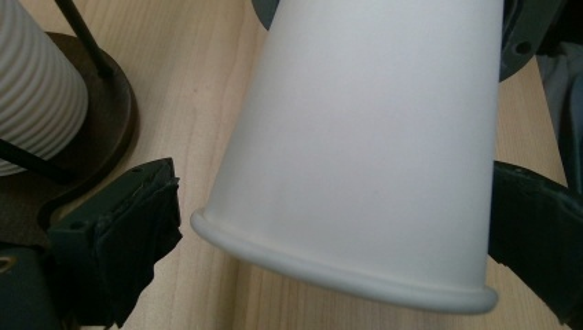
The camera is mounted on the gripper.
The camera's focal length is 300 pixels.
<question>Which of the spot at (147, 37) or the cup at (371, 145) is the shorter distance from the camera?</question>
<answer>the cup at (371, 145)</answer>
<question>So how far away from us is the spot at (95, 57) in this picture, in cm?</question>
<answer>~15.6 cm</answer>
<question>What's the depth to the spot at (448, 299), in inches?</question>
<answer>~2.0 in</answer>
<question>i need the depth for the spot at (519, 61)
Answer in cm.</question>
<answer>~7.5 cm</answer>
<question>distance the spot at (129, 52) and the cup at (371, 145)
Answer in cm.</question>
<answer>~19.5 cm</answer>
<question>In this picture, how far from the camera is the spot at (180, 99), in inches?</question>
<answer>~7.3 in</answer>
